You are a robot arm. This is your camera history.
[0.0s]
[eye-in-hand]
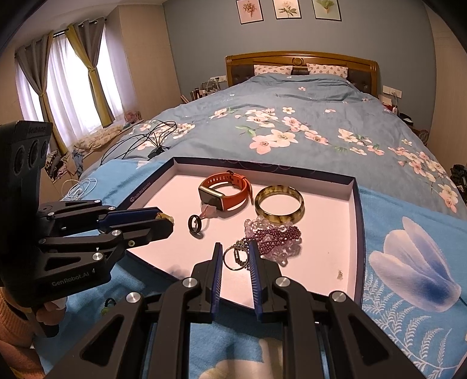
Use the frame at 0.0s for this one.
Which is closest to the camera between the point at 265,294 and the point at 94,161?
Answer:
the point at 265,294
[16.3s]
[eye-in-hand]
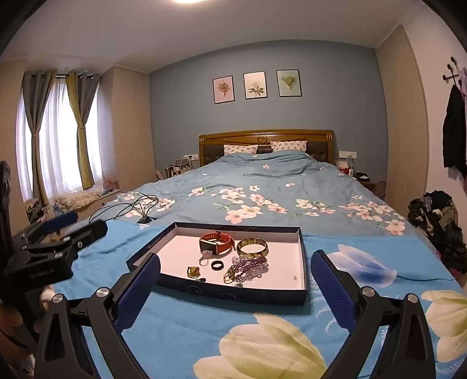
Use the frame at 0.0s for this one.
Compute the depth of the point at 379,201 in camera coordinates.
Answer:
Its depth is about 197mm.
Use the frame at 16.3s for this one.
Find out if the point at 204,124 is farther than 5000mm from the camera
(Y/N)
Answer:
N
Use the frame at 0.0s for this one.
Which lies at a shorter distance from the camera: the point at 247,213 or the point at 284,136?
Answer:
It's the point at 247,213.
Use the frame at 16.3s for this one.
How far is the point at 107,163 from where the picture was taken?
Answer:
I'd say 2291mm.
